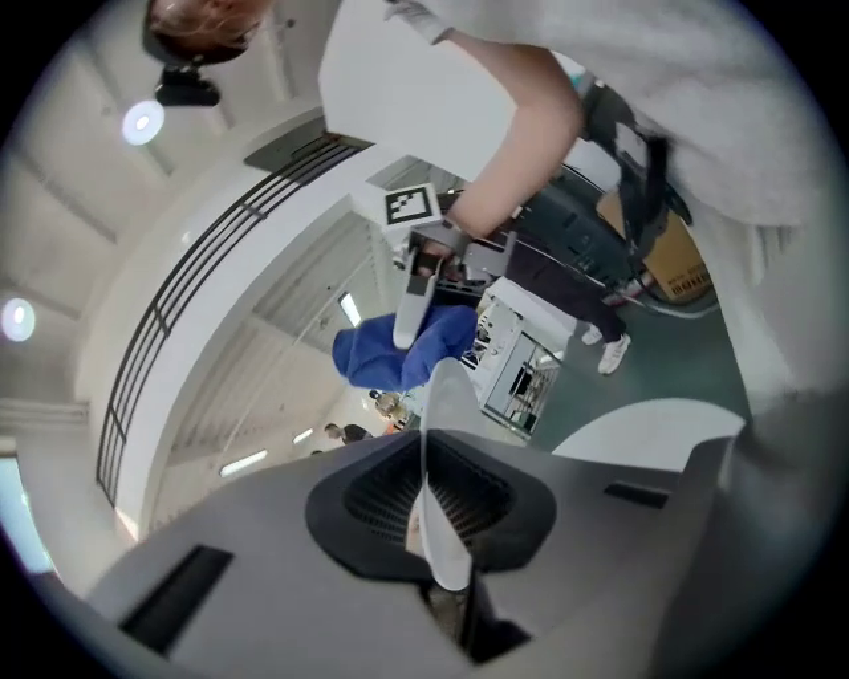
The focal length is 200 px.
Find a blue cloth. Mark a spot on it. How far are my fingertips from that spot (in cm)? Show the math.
Where the fingertips would meet: pixel (436, 428), depth ~ 11.0 cm
Blue cloth: pixel (366, 357), depth ~ 19.9 cm
Forward = object depth - fingertip depth = 19.9 - 11.0 = 8.9 cm
Right of the fingertips ~ -6.5 cm
Down from the fingertips ~ -3.2 cm
Distance = sqrt(forward**2 + right**2 + down**2) = sqrt(8.9**2 + (-6.5)**2 + (-3.2)**2) = 11.5 cm
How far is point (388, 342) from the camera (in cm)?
20.4
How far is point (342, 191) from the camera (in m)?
1.566
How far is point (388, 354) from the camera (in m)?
0.199
